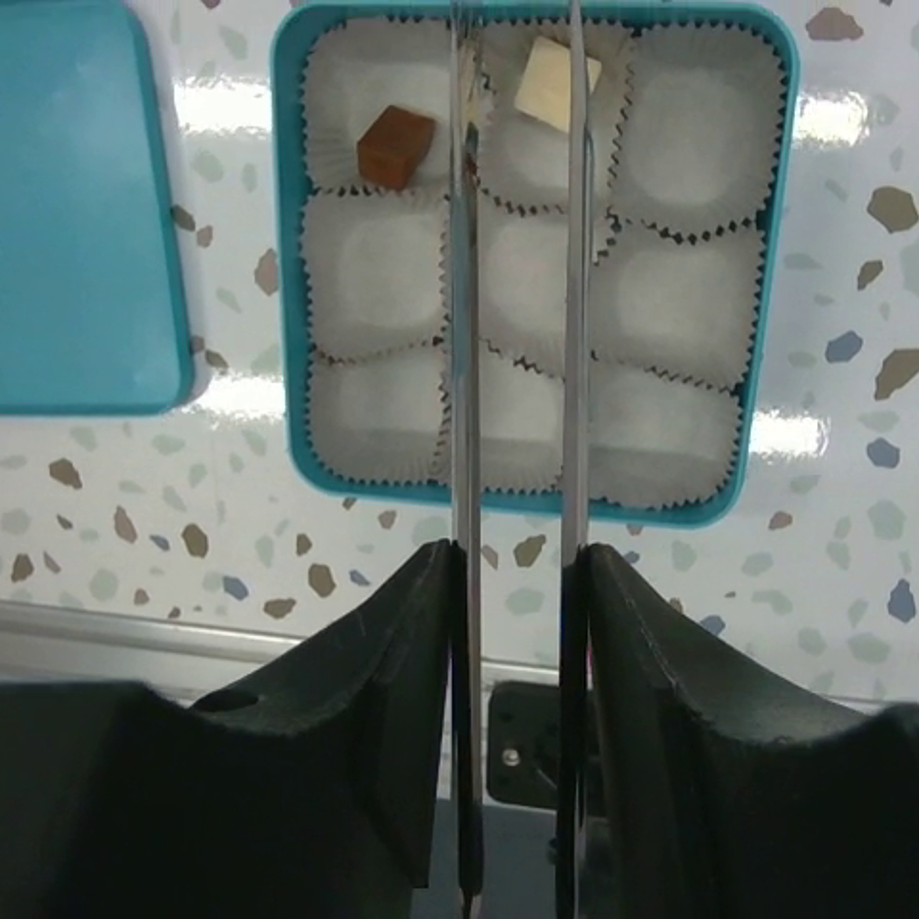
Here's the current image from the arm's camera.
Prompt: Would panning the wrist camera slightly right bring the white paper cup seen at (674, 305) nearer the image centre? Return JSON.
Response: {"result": "yes"}

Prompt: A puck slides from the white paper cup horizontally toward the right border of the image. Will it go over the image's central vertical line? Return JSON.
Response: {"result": "no"}

